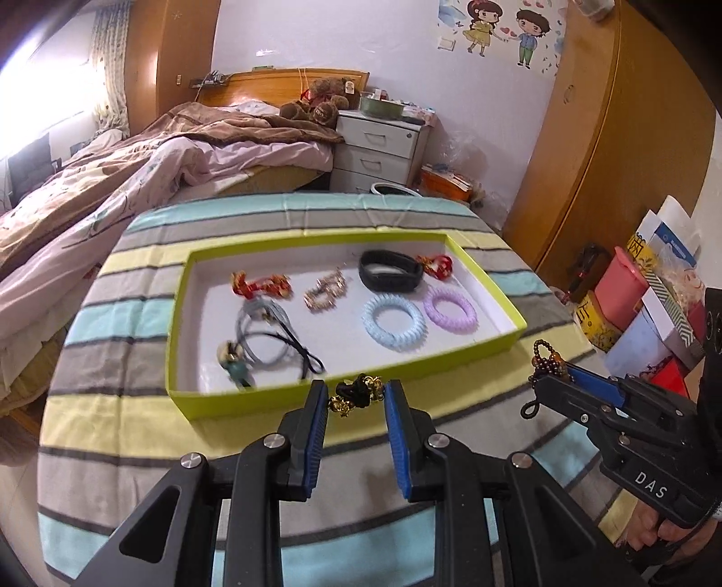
Between the spot at (467,311) and the striped cloth at (136,407), the more distant from the lens is the spot at (467,311).
The range from the camera to the green tray at (512,337) is 21.4 cm.
From the viewpoint of this photo, the red-gold ornament at (260,286) is 23.4 cm away.
